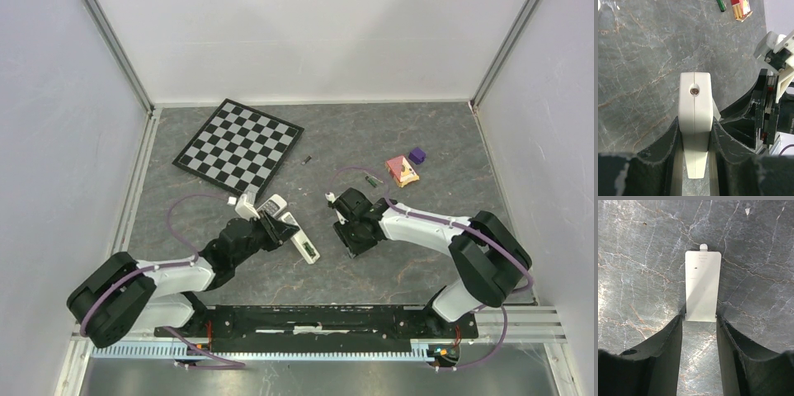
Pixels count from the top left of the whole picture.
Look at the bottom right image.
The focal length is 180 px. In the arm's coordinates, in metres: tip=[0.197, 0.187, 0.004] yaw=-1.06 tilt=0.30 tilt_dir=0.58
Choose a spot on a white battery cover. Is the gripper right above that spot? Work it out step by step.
White battery cover: pixel (703, 285)
Spot straight below the gripper: (699, 317)
Offset right in the picture ≈ 0.003 m
Offset up in the picture ≈ 0.032 m
Picture right, in the arm's axes = (cos(yaw), sin(yaw)) = (cos(-1.06), sin(-1.06)) = (0.489, -0.872)
Picture up, in the arm's axes = (-sin(yaw), cos(yaw)) = (0.872, 0.489)
Move = offset right × picture right + offset up × picture up = 0.003 × (0.489, -0.872) + 0.032 × (0.872, 0.489) = (0.029, 0.013) m
Goal = tip + move = (0.197, 0.187) + (0.029, 0.013) = (0.226, 0.200) m
Distance to move = √(0.029² + 0.013²) = 0.032 m
Lined up (within 0.02 m)? 0.032 ≥ 0.02, so no
